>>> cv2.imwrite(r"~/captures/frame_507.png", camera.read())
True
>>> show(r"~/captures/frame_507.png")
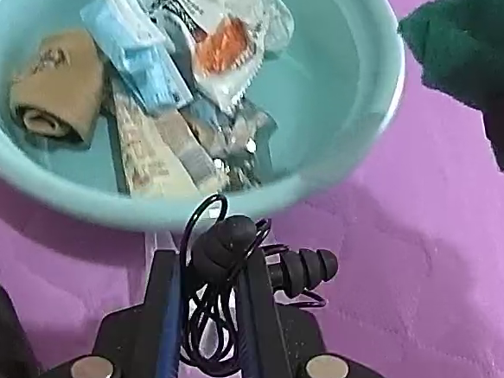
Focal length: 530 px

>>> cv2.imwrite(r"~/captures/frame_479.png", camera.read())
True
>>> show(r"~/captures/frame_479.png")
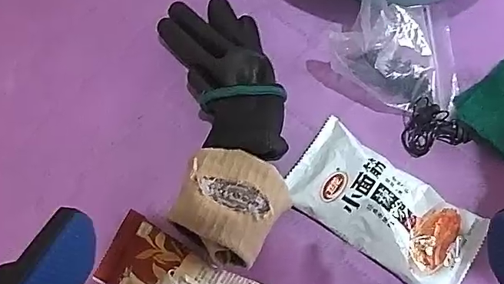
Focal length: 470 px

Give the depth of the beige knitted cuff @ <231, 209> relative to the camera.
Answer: Roughly 27.9 cm.
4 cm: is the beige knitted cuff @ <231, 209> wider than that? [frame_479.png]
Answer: yes
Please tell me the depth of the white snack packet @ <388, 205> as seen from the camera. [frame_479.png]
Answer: That's 30.0 cm.
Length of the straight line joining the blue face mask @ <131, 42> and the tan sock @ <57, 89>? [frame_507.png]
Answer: Looks like 5.3 cm.
